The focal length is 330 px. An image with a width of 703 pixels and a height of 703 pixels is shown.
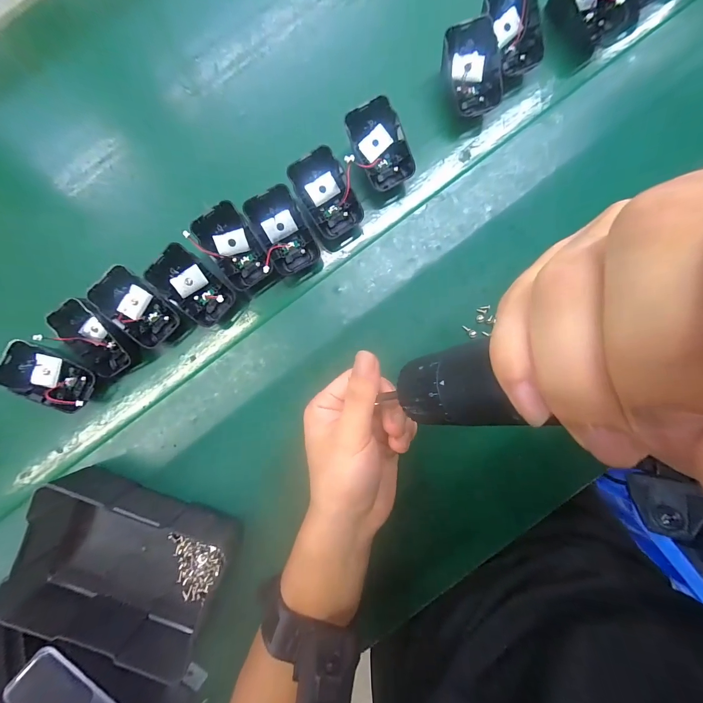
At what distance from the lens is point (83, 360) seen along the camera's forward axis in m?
0.302

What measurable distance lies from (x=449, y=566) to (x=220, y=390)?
269mm

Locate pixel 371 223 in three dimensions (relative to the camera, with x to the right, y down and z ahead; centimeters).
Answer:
(1.9, -12.3, 31.4)

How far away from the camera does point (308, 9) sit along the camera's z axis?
318 mm

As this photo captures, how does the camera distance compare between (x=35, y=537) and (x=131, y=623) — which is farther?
(x=131, y=623)

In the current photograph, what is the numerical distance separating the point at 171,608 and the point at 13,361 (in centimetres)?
26.7

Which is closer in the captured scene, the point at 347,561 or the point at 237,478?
the point at 347,561

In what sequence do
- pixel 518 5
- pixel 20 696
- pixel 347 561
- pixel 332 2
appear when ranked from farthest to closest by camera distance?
pixel 332 2 → pixel 518 5 → pixel 20 696 → pixel 347 561

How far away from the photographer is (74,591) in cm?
29.0

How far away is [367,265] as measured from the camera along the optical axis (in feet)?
1.001

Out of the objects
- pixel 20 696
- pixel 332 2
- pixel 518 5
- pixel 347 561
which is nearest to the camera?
pixel 347 561

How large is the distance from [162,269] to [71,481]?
19.1cm

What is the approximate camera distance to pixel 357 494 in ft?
0.664

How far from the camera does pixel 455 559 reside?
0.305 m

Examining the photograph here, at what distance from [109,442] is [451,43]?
472 mm

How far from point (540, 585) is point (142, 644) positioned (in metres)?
0.351

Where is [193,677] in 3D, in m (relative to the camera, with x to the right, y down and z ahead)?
(-0.141, 0.291, 0.292)

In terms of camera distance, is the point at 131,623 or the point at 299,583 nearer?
the point at 299,583

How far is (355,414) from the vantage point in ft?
0.658

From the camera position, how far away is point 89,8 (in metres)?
0.359

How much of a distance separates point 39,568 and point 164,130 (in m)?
0.544

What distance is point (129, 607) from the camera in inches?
11.66

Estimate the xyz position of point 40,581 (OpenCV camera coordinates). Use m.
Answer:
(-0.267, 0.197, 0.281)
